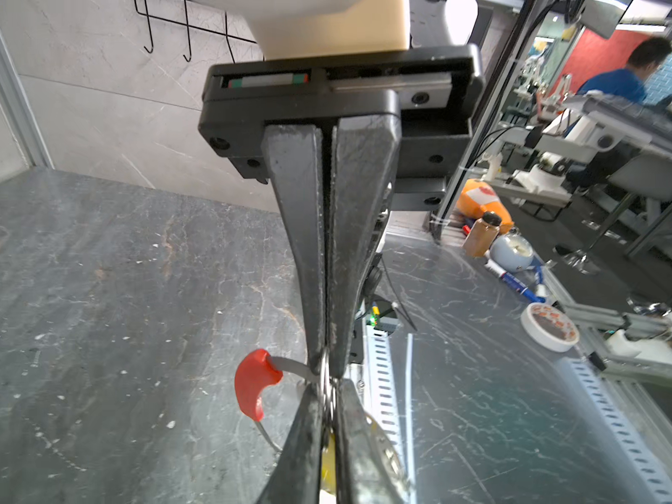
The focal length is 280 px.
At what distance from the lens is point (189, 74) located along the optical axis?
0.58 meters

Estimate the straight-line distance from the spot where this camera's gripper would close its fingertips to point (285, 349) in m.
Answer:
0.36

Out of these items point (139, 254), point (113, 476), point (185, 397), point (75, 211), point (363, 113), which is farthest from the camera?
point (75, 211)

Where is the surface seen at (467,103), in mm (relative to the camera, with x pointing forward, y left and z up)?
(99, -47, 49)

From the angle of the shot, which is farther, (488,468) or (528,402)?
(528,402)

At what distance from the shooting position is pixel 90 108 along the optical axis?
0.63 metres

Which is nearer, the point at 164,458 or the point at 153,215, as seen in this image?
the point at 164,458

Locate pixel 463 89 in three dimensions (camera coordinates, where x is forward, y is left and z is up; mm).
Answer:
(97, -44, 53)

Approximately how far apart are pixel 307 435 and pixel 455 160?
0.351 ft

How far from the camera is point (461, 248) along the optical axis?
0.74 meters

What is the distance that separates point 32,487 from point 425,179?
0.44 metres

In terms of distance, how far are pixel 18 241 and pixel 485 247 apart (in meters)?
0.95

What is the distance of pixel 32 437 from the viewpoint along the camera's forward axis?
30.5 cm

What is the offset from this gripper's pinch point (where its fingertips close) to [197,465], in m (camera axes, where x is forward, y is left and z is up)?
(0.221, 0.150, -0.172)

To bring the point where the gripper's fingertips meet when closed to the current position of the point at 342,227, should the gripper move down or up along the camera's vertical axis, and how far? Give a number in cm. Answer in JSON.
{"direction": "up", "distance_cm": 5.4}

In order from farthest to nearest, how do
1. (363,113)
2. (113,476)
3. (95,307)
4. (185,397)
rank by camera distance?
(95,307) → (185,397) → (113,476) → (363,113)

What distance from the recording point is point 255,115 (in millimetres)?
93

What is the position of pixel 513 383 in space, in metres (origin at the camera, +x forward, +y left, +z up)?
(0.472, -0.286, -0.197)

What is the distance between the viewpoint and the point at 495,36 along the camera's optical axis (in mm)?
527

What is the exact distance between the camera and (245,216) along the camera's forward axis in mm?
665

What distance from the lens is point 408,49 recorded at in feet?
0.31

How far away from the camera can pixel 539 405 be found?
0.45m

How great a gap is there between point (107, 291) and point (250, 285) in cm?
22.4

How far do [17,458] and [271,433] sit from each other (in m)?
0.26

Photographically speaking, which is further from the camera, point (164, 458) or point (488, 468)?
point (488, 468)

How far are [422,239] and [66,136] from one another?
915 mm

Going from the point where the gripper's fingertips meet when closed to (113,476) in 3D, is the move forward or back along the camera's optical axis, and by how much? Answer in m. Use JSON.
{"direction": "forward", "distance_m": 0.201}
